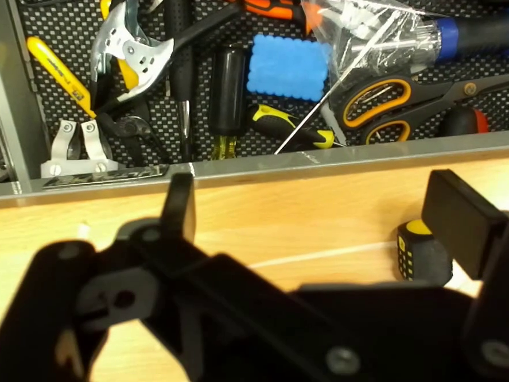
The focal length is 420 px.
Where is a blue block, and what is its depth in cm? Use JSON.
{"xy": [288, 64], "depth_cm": 35.8}
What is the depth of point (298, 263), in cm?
30.9
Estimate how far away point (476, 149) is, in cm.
32.8
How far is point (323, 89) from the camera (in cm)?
37.0
